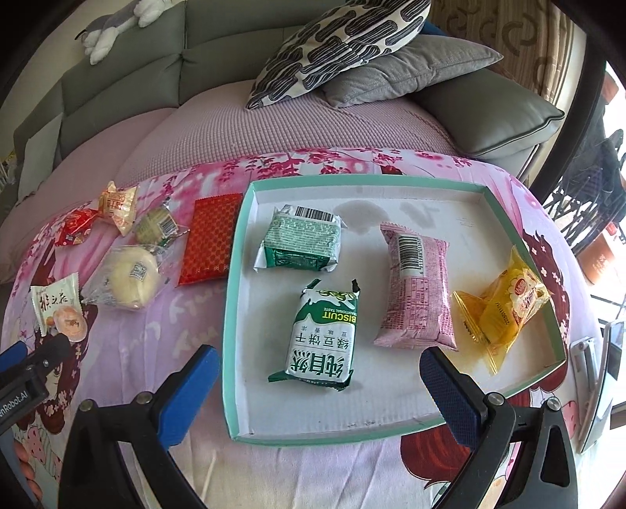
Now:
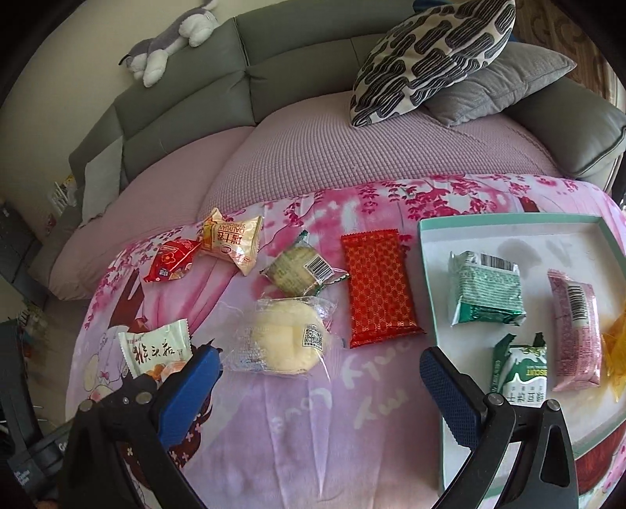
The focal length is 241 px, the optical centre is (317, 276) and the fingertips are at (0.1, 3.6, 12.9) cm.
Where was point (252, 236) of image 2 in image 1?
[130, 203]
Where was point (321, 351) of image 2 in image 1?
[142, 282]
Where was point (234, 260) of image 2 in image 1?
[116, 223]
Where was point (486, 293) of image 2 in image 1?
[290, 239]
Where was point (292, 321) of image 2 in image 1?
[128, 260]
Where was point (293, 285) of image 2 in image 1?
[147, 239]
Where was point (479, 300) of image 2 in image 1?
[279, 244]
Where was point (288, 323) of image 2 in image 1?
[126, 261]
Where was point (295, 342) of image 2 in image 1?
[129, 275]
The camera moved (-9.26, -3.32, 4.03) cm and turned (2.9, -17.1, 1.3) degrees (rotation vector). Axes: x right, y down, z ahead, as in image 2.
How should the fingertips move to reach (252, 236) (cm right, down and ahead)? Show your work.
In image 1: (130, 203)
Lens distortion: too large to triangulate
Depth ≈ 25.7 cm
Right of the camera ≈ -7.2 cm
Down from the camera ≈ -4.4 cm
Offset = (right, down, depth) − fingertips = (-7.2, -4.4, 25.7) − (0.1, 3.6, 12.9) = (-7.3, -8.0, 12.8) cm
If I closed now, would that point be between the fingertips? no
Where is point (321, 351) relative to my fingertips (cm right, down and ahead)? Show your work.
In image 1: (142, 282)
Lens distortion: too large to triangulate
Depth ≈ 15.2 cm
Right of the camera ≈ 0.2 cm
Down from the camera ≈ 4.9 cm
Offset = (right, down, depth) − fingertips = (0.2, 4.9, 15.2) − (0.1, 3.6, 12.9) = (0.1, 1.3, 2.3) cm
If I closed now, would that point be between the fingertips? no
